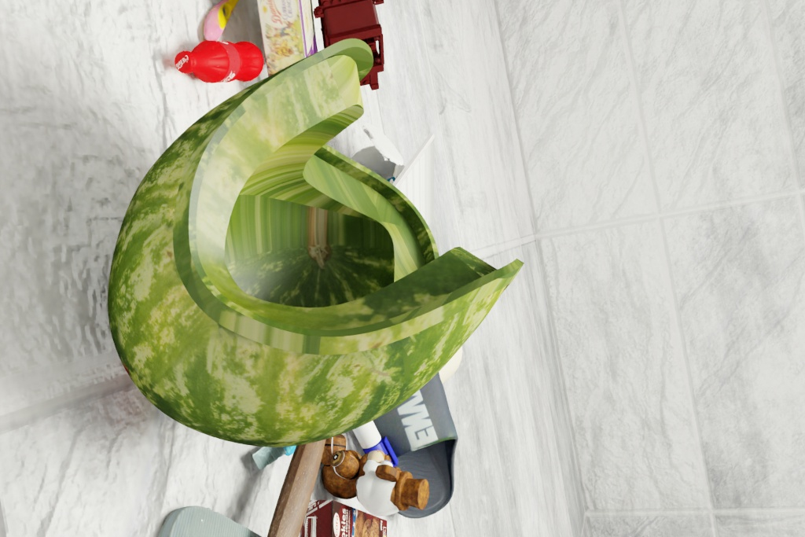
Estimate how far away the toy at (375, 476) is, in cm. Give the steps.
Edge pixels: (322, 458), (426, 505)
Real size ≈ 11.3 cm
Size in pixels = √((426 − 322)² + (505 − 458)²) = 114 px
Focal length ≈ 720 px
Depth = focal length × real size / size in pixels = 720 × 11.3 / 114 = 71.4 cm
